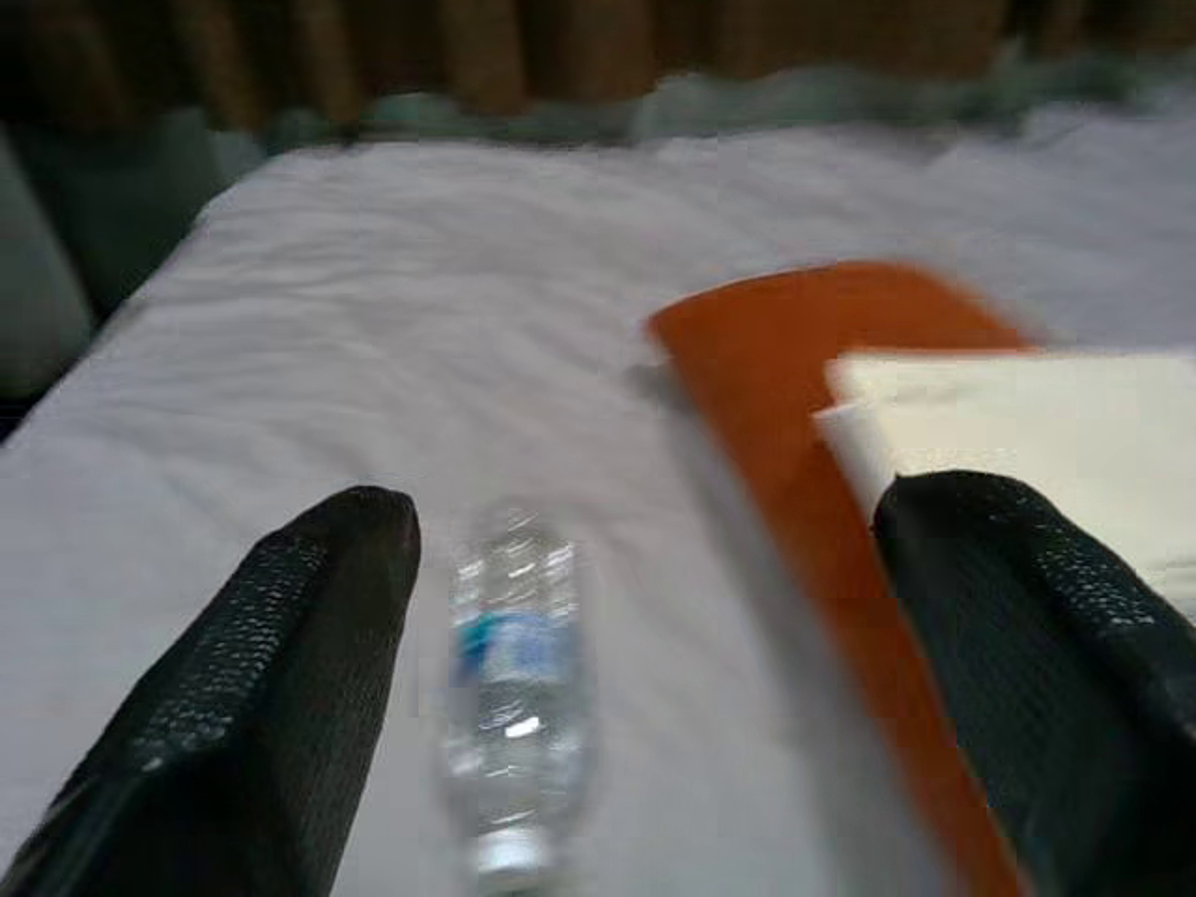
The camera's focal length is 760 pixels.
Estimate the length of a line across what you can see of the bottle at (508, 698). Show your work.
Physical span ≈ 6.5 cm
Endpoints: (449, 698), (583, 698)
Span in the image = 583 − 449 = 134 px
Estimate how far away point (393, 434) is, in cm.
55.0
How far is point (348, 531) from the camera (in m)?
0.080
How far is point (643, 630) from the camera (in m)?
0.413
